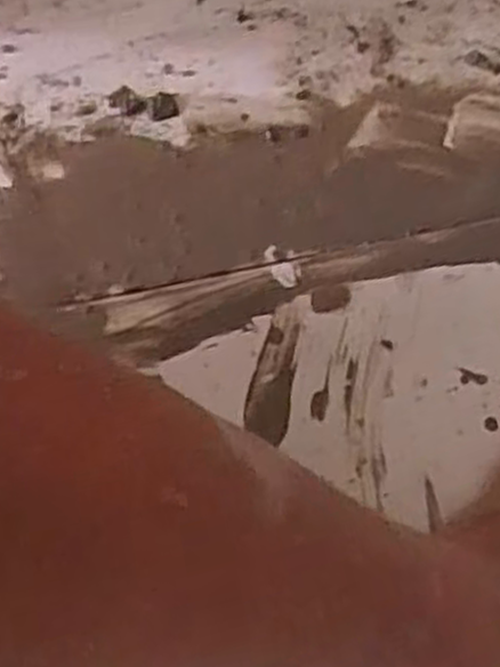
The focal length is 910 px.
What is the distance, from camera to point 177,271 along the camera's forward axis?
43.5cm

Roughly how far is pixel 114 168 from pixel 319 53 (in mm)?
122

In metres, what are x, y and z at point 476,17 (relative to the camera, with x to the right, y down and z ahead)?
(0.120, -0.168, 0.474)

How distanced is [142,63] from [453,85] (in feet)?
0.530

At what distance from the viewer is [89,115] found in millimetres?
453

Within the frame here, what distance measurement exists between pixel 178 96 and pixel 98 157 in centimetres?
5.2

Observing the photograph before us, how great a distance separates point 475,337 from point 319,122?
0.131 metres

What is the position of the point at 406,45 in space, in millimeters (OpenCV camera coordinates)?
(82, -152, 468)

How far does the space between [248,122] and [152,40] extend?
0.222ft

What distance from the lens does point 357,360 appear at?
16.76 inches

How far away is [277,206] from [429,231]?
0.075 meters

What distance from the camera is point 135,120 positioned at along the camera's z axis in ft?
1.491

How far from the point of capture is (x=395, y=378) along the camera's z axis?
0.425m

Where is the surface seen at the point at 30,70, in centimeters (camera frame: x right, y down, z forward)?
(-11.4, -13.6, 45.9)

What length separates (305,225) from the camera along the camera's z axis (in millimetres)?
441

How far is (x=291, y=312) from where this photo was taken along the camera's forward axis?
1.414ft

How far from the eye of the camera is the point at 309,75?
0.461 metres

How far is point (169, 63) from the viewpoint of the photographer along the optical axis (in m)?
0.459
